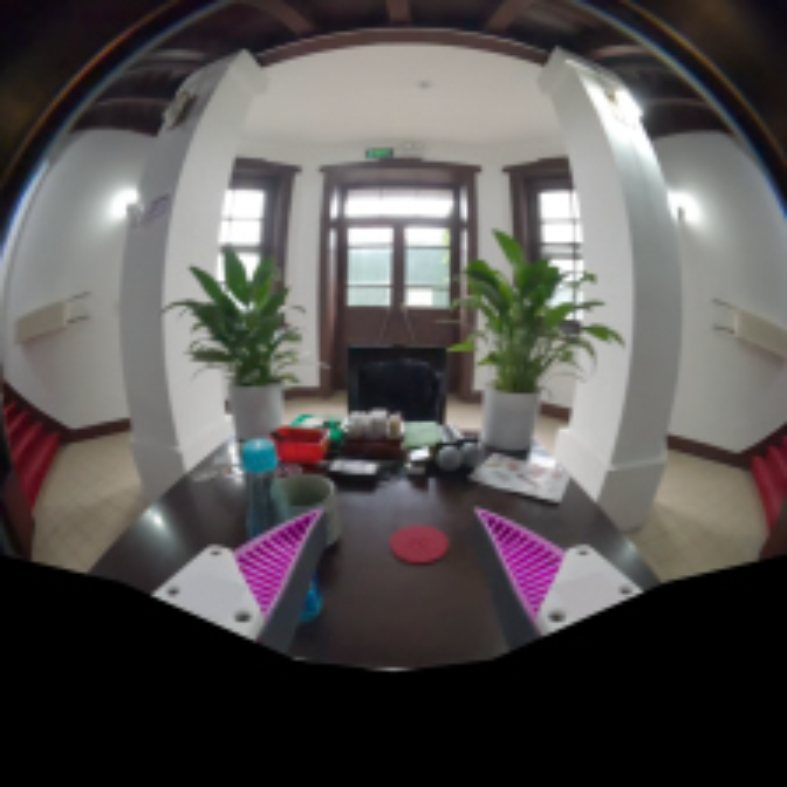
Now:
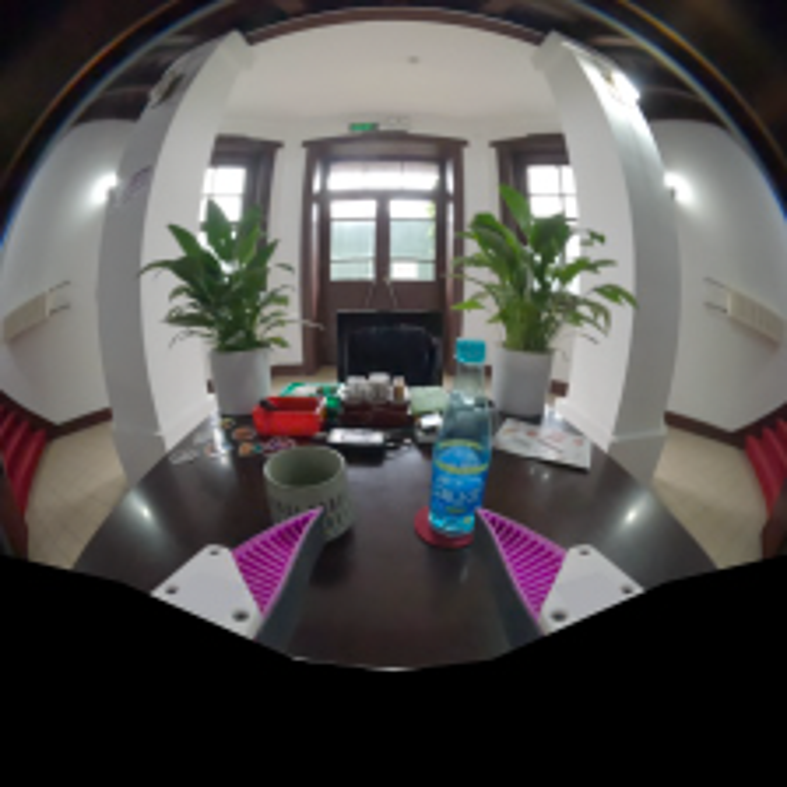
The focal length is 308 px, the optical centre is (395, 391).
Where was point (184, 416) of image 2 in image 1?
[202, 434]
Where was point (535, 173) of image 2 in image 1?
[547, 199]
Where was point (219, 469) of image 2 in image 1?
[234, 487]
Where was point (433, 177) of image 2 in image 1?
[448, 204]
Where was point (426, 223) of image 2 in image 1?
[441, 250]
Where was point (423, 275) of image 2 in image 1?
[438, 303]
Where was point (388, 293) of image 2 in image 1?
[403, 320]
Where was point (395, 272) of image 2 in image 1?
[411, 299]
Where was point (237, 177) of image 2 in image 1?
[256, 201]
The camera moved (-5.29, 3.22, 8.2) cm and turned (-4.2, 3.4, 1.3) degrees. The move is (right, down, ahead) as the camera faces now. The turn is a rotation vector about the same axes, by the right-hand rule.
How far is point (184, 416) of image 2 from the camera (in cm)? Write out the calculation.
Match in image 1: (202, 434)
Lens distortion: too large to triangulate
Depth by eye ≈ 129.4 cm
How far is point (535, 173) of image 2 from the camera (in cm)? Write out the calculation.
Match in image 1: (547, 199)
Lens distortion: too large to triangulate
Depth by eye ≈ 267.2 cm
